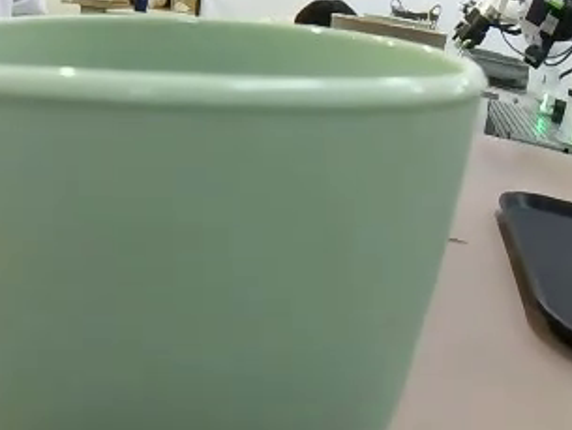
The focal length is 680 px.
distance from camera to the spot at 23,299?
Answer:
It's 2.3 inches away.
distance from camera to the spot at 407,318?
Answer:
It's 2.9 inches away.
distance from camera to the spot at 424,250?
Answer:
It's 2.8 inches away.
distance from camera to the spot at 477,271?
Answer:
It's 19.1 inches away.
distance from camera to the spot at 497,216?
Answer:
It's 24.4 inches away.
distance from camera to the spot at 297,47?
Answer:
It's 4.1 inches away.
